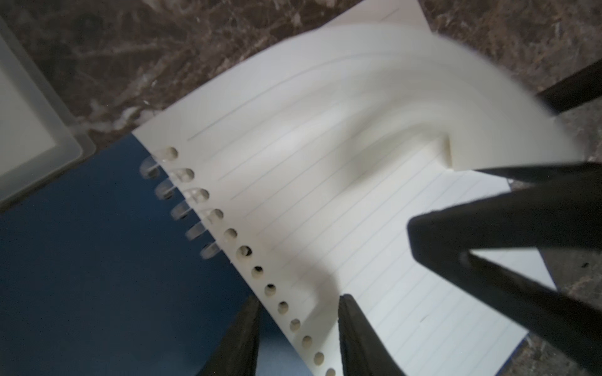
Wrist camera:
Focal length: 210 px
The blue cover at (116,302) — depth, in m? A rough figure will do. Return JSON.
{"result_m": 0.08}

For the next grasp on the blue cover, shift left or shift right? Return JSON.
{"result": "left"}

